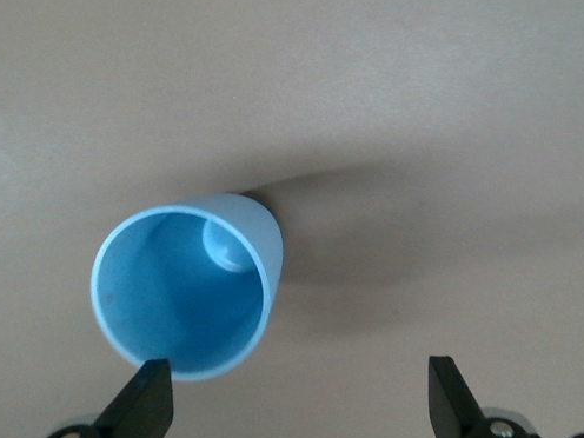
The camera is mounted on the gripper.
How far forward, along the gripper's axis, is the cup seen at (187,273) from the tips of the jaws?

11.7 cm

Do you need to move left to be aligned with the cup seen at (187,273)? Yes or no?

Yes

